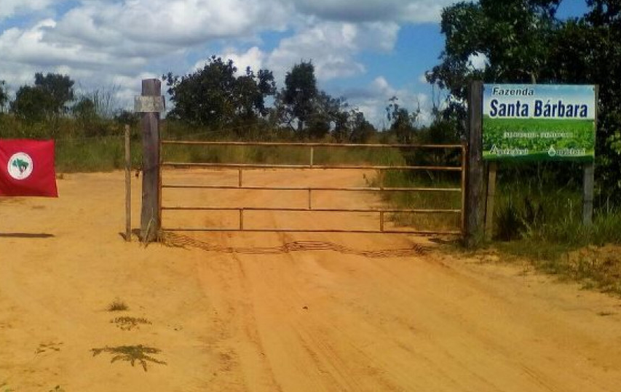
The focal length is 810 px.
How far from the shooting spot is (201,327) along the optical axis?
818 centimetres

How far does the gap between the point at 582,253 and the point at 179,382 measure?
711 cm

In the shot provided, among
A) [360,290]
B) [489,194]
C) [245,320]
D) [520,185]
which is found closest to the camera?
[245,320]

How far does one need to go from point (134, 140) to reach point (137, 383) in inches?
1018

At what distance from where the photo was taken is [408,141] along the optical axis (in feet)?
82.8

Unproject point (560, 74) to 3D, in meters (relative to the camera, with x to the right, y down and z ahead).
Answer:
(4.70, -2.29, 15.33)

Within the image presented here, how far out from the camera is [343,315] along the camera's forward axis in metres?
8.76

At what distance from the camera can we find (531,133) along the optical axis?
12377mm

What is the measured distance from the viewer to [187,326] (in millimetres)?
8189

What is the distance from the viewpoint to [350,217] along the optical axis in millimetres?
15854

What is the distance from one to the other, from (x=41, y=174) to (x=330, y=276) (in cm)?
460

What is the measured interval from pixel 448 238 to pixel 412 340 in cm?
581

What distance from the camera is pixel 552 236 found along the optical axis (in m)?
12.4

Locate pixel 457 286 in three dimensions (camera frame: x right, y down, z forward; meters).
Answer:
(1.86, 1.14, 10.31)

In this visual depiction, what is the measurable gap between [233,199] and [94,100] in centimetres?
1636

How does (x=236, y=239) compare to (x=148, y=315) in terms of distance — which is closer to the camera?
(x=148, y=315)

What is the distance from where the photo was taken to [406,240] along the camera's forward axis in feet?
44.5

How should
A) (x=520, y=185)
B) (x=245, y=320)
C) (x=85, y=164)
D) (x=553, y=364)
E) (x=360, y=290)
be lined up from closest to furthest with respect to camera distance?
(x=553, y=364), (x=245, y=320), (x=360, y=290), (x=520, y=185), (x=85, y=164)

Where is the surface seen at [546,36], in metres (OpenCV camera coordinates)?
(4.46, -3.01, 15.38)

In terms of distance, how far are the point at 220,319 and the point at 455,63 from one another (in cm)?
1319

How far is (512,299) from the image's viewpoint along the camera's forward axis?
9592 millimetres

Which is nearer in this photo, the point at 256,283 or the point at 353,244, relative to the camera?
the point at 256,283

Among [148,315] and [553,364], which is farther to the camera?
[148,315]
